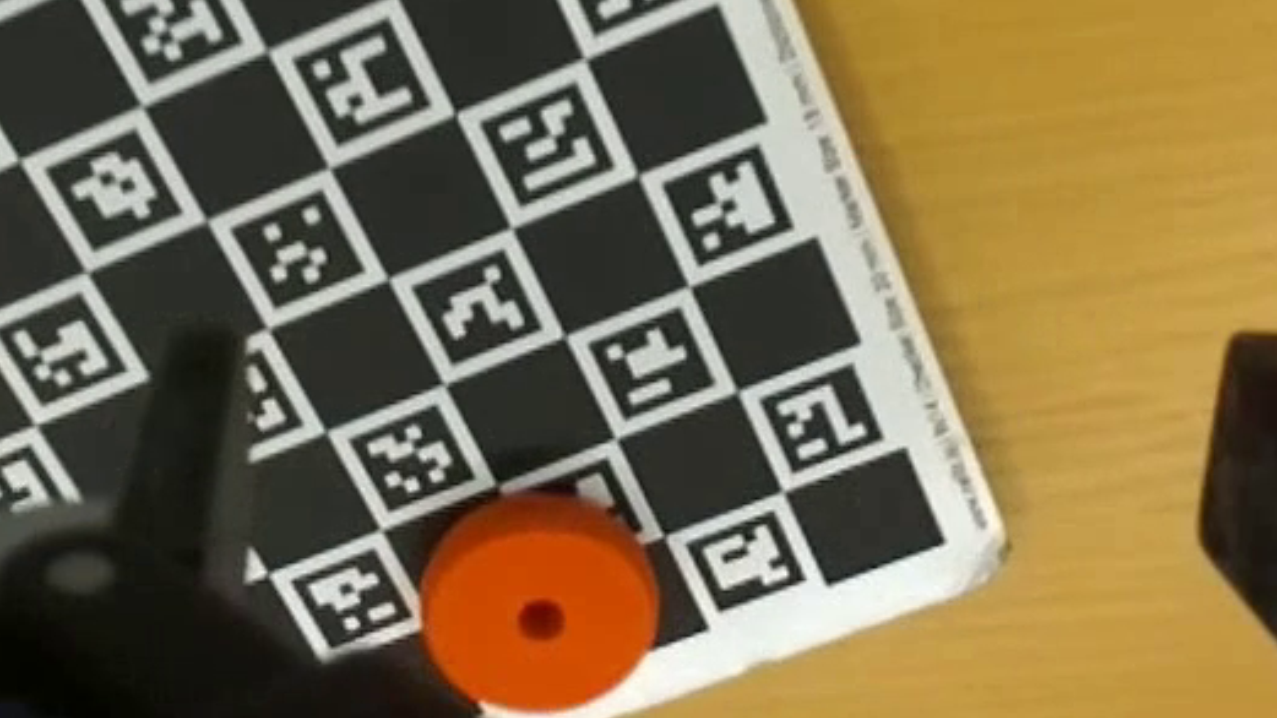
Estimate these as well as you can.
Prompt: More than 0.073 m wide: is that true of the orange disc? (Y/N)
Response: N

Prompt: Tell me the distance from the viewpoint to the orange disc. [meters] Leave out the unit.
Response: 0.276

